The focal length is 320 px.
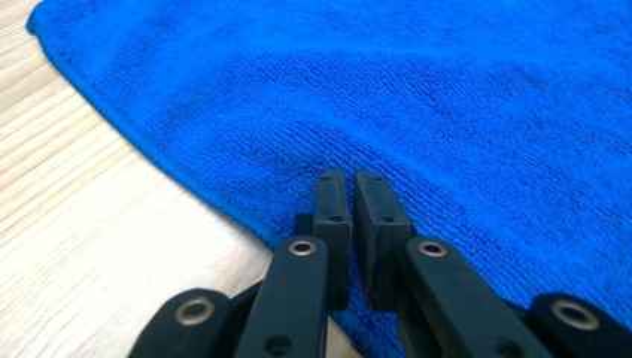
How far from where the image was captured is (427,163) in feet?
0.43

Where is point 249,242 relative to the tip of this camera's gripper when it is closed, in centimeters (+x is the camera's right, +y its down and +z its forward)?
(-3.4, 1.5, 0.3)

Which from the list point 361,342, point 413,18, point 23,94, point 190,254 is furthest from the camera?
point 413,18

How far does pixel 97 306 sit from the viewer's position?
10.4 centimetres

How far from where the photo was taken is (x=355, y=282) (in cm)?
9.4

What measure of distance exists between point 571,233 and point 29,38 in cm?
23.7

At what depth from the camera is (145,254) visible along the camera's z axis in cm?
11.2

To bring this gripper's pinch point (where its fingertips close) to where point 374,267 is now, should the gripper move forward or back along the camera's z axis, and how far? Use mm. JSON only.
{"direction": "back", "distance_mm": 36}

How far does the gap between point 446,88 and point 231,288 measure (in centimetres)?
12.2

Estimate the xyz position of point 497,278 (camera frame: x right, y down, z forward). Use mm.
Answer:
(52, 29, 93)

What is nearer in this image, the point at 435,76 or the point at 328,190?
the point at 328,190

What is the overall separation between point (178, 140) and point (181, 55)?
0.146 feet

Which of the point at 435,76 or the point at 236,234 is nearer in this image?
the point at 236,234

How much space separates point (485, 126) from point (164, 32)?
15.3 cm

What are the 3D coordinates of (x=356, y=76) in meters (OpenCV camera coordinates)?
(0.018, -0.046, 0.144)

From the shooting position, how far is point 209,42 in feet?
0.49

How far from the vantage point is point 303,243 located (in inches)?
2.76

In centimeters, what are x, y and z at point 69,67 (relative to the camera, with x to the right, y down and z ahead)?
(-10.8, -4.9, 14.0)

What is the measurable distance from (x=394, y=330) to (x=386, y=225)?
0.03 meters

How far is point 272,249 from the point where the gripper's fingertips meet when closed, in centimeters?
3.1

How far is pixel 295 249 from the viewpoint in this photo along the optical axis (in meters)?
0.07

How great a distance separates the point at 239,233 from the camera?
0.12m

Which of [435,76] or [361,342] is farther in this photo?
[435,76]

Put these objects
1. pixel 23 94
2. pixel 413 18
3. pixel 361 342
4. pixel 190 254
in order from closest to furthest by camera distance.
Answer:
pixel 361 342 → pixel 190 254 → pixel 23 94 → pixel 413 18

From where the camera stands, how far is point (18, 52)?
0.15 metres

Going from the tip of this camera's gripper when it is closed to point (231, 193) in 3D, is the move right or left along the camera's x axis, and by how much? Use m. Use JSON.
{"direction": "left", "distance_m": 0.041}

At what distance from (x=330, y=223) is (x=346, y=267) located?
0.01 metres
